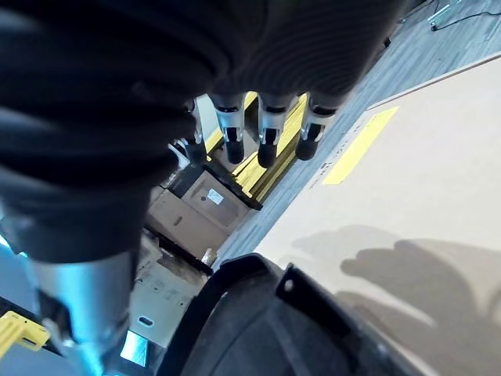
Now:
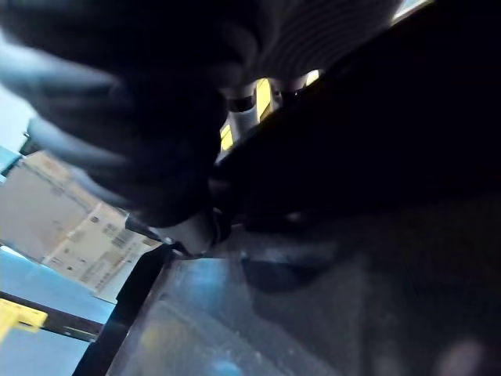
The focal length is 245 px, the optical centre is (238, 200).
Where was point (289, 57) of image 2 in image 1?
on the gripper
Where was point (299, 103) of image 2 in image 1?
moved
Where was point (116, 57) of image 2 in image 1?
on the gripper
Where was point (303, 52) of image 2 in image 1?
on the gripper
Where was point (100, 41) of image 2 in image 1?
on the gripper
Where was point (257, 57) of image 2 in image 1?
on the gripper
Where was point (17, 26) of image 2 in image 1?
on the gripper
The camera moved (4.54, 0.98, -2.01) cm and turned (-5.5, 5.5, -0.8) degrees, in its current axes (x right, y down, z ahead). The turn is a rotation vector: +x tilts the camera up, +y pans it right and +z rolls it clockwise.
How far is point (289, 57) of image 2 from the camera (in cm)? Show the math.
In image 1: it moves with the camera, so can't triangulate
Depth ≈ 8.2 cm
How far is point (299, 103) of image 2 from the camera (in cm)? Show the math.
In image 1: it moved, so can't triangulate
Depth ≈ 8.5 cm
